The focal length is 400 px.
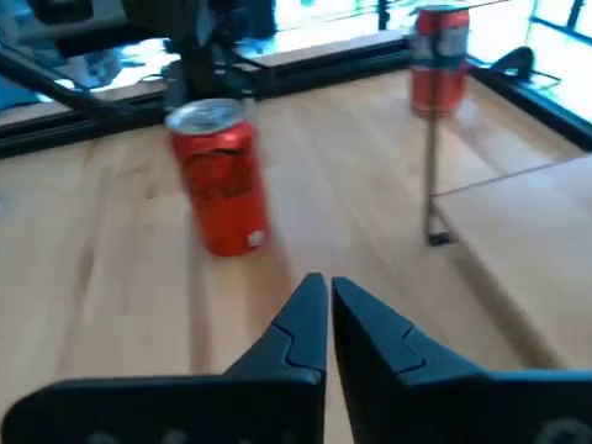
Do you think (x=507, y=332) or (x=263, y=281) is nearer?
(x=507, y=332)

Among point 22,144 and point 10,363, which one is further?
point 22,144

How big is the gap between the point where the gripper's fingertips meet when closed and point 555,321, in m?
0.18

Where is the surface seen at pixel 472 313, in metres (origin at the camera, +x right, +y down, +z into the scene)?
(0.127, 0.066, 0.284)

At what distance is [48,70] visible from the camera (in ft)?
1.71

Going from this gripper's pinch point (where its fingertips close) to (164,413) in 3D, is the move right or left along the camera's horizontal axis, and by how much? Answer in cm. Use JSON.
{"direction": "left", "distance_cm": 2.3}

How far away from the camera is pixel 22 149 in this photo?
555 millimetres

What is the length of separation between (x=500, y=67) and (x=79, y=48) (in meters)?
0.82

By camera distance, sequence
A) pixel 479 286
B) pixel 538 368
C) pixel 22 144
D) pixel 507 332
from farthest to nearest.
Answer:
pixel 22 144 > pixel 479 286 > pixel 507 332 > pixel 538 368

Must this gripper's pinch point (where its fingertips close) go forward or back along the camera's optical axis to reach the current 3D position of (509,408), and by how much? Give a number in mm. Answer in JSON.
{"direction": "back", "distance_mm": 74}

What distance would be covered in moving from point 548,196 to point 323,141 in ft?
0.84

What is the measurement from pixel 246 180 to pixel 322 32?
331.5 centimetres

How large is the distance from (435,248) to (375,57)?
0.41m

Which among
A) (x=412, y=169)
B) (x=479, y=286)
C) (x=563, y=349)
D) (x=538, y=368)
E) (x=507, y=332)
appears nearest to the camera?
(x=563, y=349)

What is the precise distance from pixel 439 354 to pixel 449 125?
1.515 feet

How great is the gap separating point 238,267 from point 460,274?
18.2 centimetres

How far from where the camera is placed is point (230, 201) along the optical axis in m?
0.31

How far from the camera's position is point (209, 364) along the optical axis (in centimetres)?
28.1

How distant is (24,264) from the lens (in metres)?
0.39

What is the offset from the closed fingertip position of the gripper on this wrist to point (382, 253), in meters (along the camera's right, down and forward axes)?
(0.063, 0.008, 0.229)

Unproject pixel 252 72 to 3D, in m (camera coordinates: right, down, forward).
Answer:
(-0.067, -0.229, 0.610)

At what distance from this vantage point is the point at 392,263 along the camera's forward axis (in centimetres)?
32.9

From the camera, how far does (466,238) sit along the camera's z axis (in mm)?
278

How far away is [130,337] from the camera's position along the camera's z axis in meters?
0.31

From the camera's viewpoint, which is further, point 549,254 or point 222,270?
point 222,270

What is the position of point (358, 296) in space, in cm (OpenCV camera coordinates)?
(1.4, 1.6, 8.8)

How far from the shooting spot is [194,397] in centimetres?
3.4
